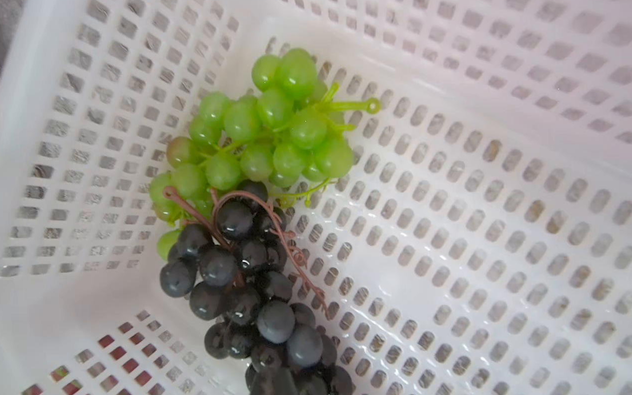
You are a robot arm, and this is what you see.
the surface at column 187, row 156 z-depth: 0.182 meters.
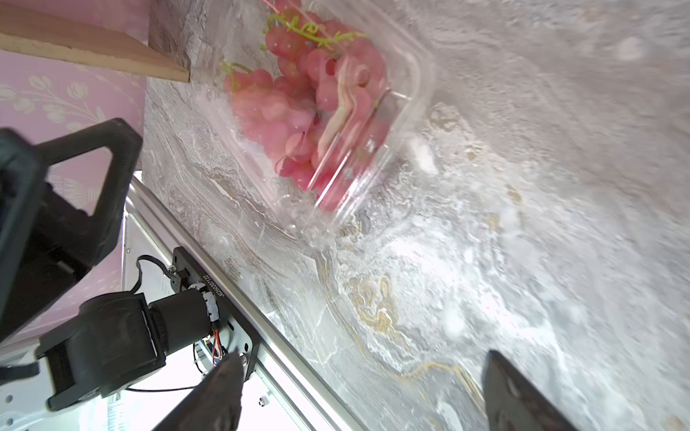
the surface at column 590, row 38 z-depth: 0.139 meters.
